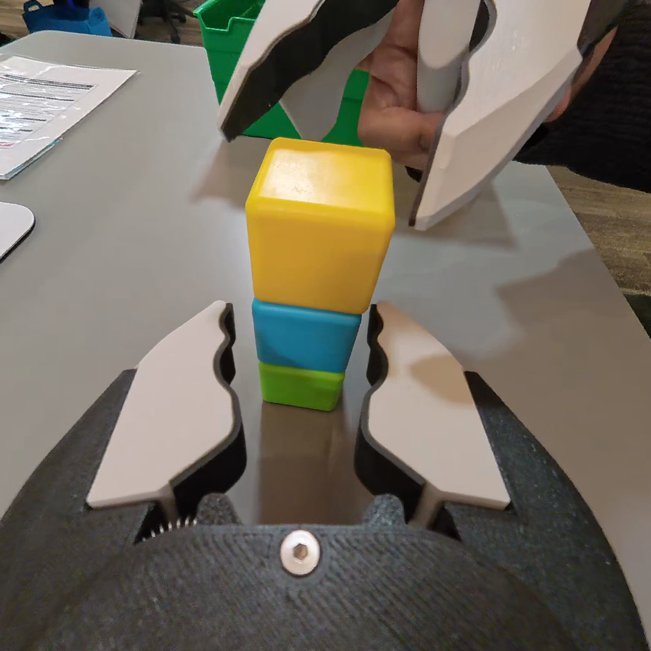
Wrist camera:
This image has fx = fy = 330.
Tell me how far into the scene the point at <388, 236> sits, measured from the camera. Give it in centimetres. Round it.
The estimated depth of the point at <388, 236> from the camera is 9 centimetres.
how far away is the point at <346, 384> from the camera in this shot
Give it in centimetres. Round it.
By my estimate, the point at <346, 384> is 20 centimetres from the camera.
Which object, the point at <355, 174> or the point at <91, 198>, has more distance to the camera?
Between the point at <91, 198> and the point at <355, 174>, the one that lies farther from the camera is the point at <91, 198>.
Which of the point at <170, 308> and the point at <297, 353> is at the front, depth-wise?
Comparing the point at <170, 308> and the point at <297, 353>, the smaller distance from the camera belongs to the point at <297, 353>.
How much distance separates the camera from the point at <347, 336>? Give it in centimetres. Round it.
The camera is separated from the point at <347, 336> by 13 centimetres.
Between the point at <347, 336> and the point at <388, 236>, how far is it? Give it in centimetres. Round it.
The distance from the point at <388, 236> to the point at <347, 336> is 4 centimetres.
